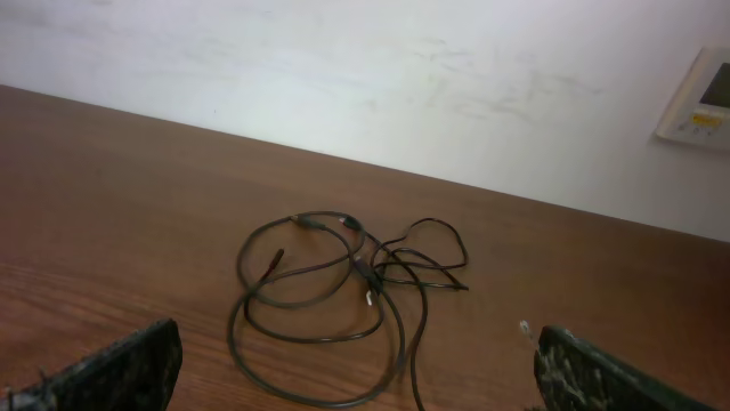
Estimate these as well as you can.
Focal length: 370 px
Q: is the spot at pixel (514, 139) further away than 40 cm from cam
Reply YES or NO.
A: YES
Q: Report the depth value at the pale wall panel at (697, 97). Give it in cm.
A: approximately 51 cm
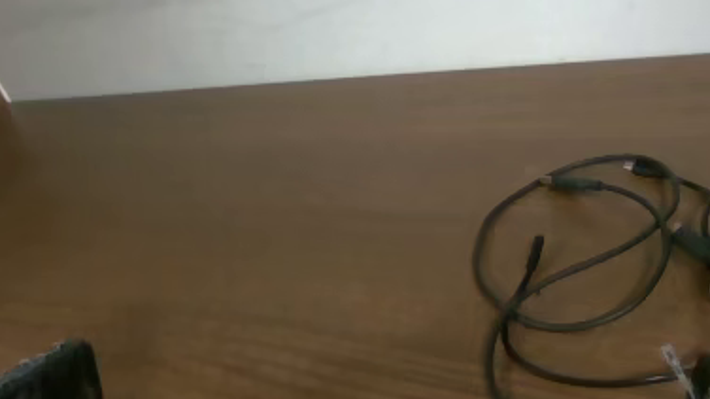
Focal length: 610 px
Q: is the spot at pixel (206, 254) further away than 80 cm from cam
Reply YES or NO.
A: NO
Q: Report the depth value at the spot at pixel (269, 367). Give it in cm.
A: approximately 36 cm
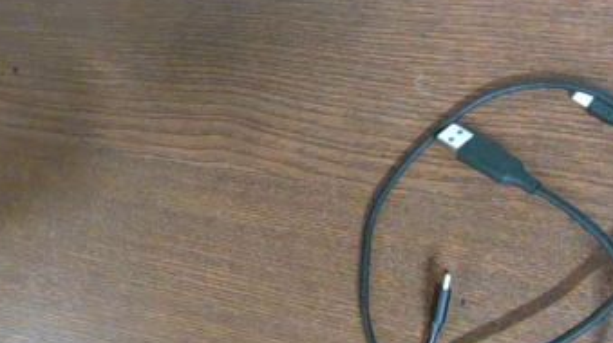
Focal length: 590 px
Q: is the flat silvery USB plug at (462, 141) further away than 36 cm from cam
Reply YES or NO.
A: NO
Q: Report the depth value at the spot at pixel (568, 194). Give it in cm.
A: approximately 27 cm
